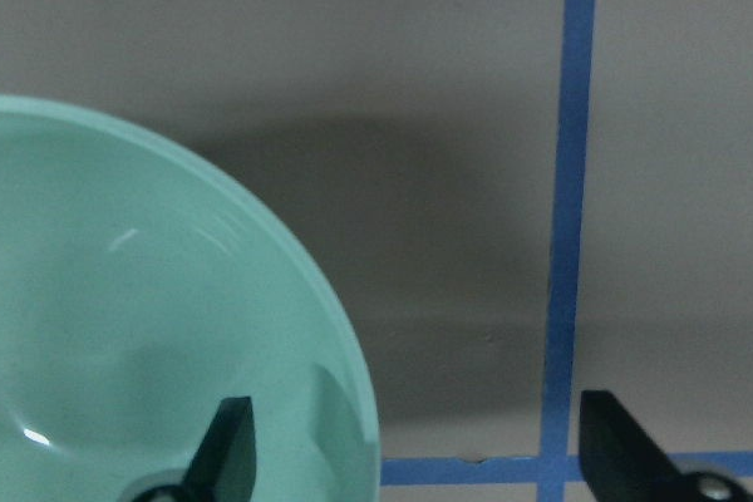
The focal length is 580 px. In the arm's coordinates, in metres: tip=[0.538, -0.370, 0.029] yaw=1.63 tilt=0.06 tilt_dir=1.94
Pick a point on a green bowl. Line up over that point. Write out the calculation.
Green bowl: pixel (137, 294)
Going straight down, the gripper lands at: (402, 371)
Offset right in the image ~ -0.080 m
Offset up in the image ~ 0.030 m
Image right, in the arm's axes = (cos(yaw), sin(yaw)) = (cos(1.63), sin(1.63)) = (-0.059, 0.998)
Image up, in the arm's axes = (-sin(yaw), cos(yaw)) = (-0.998, -0.059)
Move = offset right * image right + offset up * image up = -0.080 * (-0.059, 0.998) + 0.030 * (-0.998, -0.059) = (-0.025, -0.082) m
Target = tip + move = (0.538, -0.370) + (-0.025, -0.082) = (0.513, -0.452) m
Distance to move = sqrt((-0.025)**2 + (-0.082)**2) = 0.086 m
Lined up before moving (within 0.02 m)? 0.086 >= 0.02, so no
